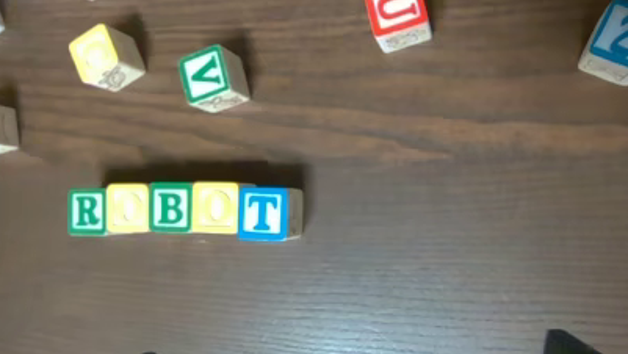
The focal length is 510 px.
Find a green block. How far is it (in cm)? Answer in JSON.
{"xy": [171, 195], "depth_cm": 30.8}
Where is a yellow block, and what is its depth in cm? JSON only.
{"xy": [126, 193], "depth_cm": 31.6}
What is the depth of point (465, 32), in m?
0.296
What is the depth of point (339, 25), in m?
0.315
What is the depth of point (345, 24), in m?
0.314
